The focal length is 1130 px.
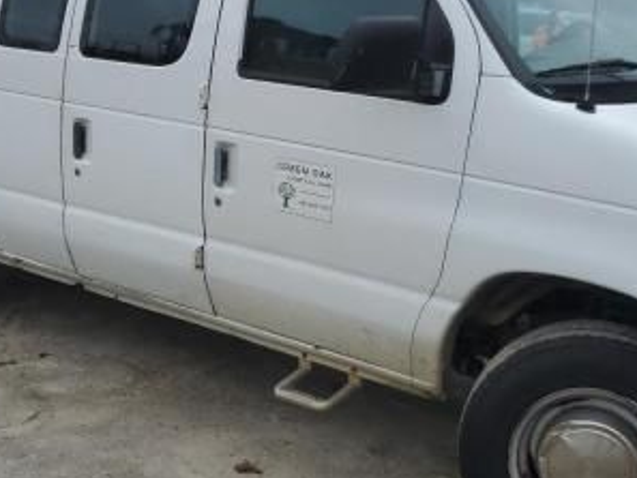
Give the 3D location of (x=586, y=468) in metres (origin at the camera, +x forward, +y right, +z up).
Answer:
(3.58, 0.85, -0.72)

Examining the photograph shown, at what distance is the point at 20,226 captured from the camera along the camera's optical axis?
5.34 m

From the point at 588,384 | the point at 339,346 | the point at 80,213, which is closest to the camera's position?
the point at 588,384

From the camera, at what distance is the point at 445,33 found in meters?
3.71

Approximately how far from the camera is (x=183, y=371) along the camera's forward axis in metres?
5.45

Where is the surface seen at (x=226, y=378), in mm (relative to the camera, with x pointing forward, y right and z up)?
(5378, -434, -655)

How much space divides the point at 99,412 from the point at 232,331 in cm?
75

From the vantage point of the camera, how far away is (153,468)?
14.5 feet

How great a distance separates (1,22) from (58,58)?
50 cm

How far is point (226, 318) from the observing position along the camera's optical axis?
464cm

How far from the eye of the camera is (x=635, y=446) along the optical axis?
11.5 feet

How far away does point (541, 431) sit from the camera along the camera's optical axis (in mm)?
3652

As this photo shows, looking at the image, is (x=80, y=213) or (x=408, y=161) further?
(x=80, y=213)

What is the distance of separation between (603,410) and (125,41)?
2.50 m

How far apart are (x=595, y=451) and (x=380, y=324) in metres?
0.88

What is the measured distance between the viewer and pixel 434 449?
15.5ft

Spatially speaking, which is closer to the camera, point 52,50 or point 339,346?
point 339,346

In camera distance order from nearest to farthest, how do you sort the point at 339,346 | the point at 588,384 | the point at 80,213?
the point at 588,384 < the point at 339,346 < the point at 80,213

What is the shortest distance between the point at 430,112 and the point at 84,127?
1790mm

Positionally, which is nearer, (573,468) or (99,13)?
(573,468)

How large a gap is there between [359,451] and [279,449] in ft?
1.07

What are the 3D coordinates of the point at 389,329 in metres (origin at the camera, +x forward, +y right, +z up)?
(4.01, 0.25, -0.32)

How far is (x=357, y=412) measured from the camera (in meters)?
5.07
